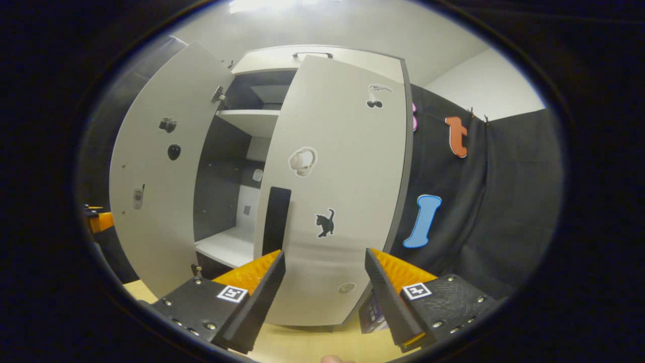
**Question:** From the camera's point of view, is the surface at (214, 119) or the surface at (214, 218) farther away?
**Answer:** surface at (214, 218)

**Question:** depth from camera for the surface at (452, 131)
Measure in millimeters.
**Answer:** 625

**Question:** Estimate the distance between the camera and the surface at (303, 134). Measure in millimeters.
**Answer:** 264

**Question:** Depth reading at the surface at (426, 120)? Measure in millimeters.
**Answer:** 637

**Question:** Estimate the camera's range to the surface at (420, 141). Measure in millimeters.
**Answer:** 643

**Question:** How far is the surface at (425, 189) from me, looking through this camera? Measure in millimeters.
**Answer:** 651

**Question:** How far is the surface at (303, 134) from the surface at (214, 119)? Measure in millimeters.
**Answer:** 289

